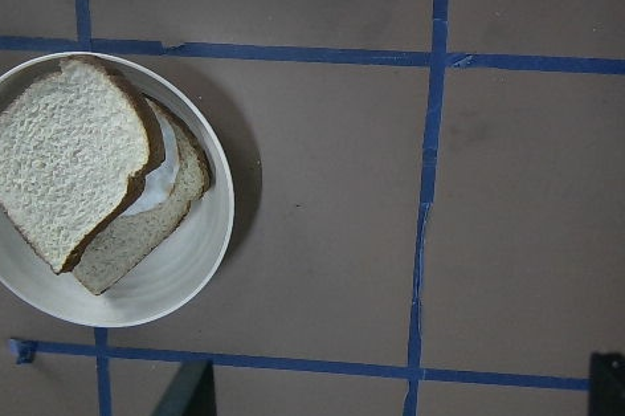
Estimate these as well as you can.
The side of the gripper that the plate at pixel (x=180, y=266) is on is the left.
